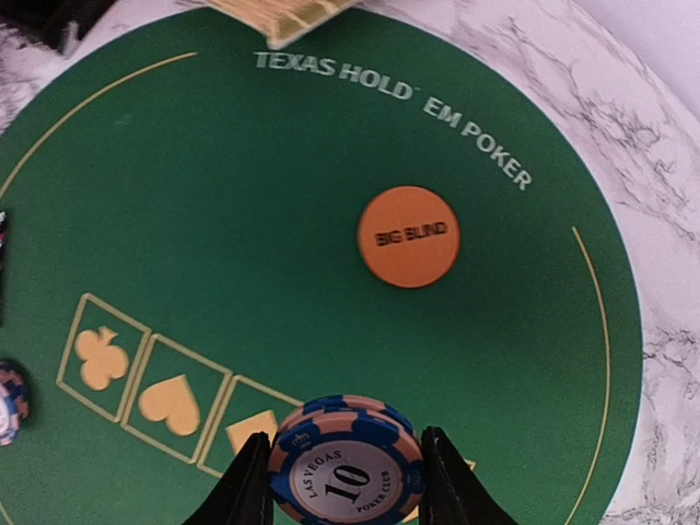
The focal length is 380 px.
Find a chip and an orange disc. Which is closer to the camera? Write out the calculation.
Chip: at (346, 465), depth: about 7.9 cm
Orange disc: at (409, 229), depth: about 17.8 cm
Compare the depths: 7.9 < 17.8
Closer to the camera: chip
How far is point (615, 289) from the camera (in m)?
0.191
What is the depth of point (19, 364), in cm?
15.7
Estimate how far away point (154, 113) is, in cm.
17.5
